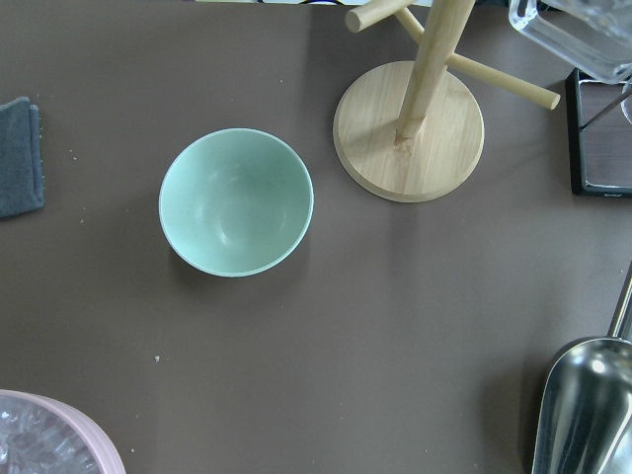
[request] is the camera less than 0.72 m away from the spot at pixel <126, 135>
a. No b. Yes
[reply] b
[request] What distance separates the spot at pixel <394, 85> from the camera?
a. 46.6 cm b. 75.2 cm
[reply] a
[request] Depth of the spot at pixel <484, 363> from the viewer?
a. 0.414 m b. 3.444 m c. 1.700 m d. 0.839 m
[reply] a
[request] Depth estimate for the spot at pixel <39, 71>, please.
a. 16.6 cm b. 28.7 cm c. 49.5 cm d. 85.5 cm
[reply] c
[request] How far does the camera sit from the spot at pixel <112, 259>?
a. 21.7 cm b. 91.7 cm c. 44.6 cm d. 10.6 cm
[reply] c
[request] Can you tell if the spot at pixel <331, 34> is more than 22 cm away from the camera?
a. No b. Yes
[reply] b
